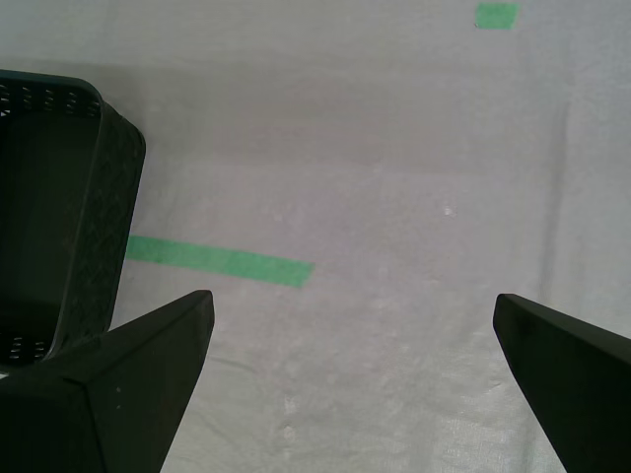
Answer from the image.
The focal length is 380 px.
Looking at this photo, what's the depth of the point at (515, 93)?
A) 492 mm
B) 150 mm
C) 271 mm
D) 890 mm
C)
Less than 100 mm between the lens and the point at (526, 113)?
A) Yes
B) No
B)
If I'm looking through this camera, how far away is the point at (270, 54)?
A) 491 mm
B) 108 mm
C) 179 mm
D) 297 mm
D)
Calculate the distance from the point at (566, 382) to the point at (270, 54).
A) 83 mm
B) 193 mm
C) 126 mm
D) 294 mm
D)
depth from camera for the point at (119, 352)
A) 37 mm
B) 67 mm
B)
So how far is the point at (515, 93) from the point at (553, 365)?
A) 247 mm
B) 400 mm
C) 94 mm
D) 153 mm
A)
